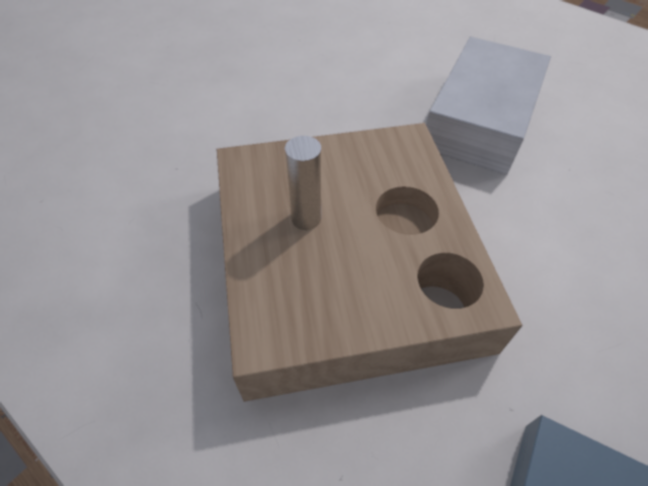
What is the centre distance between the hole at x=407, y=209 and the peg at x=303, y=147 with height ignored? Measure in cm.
6.1 cm
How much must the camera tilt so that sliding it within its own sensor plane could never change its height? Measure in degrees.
36 deg
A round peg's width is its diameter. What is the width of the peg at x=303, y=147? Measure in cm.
1.8 cm
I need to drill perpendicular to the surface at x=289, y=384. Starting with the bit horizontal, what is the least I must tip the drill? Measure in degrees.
0 deg
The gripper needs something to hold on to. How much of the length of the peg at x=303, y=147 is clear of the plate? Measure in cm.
5.5 cm
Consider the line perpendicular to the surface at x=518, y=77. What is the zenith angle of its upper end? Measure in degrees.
0 deg
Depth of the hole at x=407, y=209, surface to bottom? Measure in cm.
1.6 cm
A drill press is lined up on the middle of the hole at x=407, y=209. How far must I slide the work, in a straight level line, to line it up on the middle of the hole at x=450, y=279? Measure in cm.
5.2 cm
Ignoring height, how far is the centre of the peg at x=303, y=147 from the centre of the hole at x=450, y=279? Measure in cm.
8.9 cm
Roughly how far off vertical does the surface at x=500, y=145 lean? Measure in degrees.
0 deg
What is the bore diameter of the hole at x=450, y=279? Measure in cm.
3.5 cm
